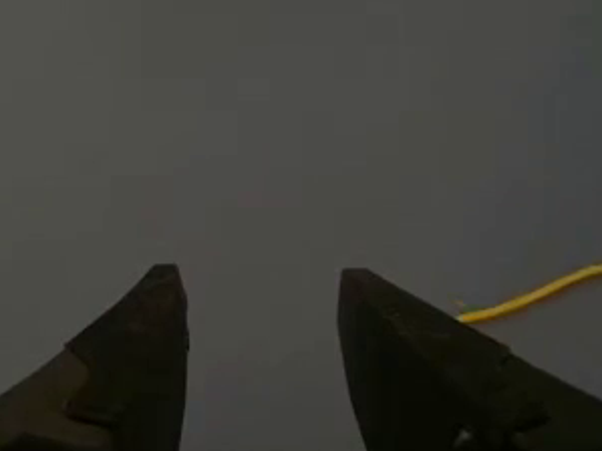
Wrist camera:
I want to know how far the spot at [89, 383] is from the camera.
6.5 cm
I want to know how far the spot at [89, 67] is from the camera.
21.4 cm
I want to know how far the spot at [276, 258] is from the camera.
18.1 cm
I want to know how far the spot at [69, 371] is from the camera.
6.8 cm
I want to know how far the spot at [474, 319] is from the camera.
17.3 cm
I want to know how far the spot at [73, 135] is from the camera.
20.1 cm
